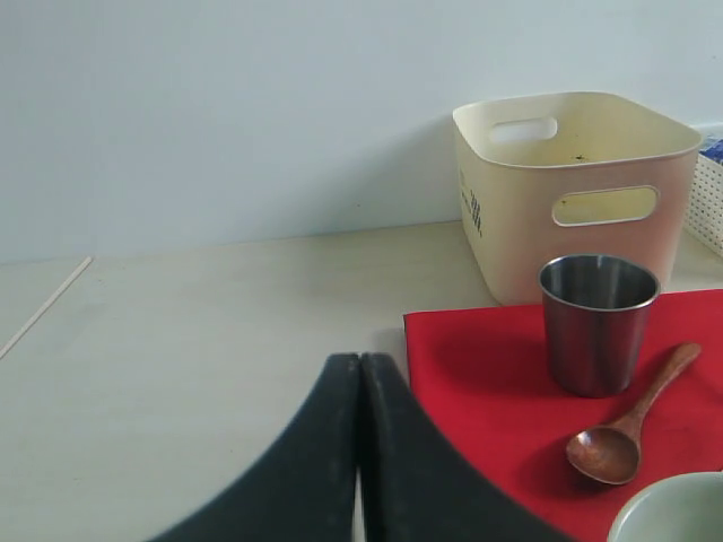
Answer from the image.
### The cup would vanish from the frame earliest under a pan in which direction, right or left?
left

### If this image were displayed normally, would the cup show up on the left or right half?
right

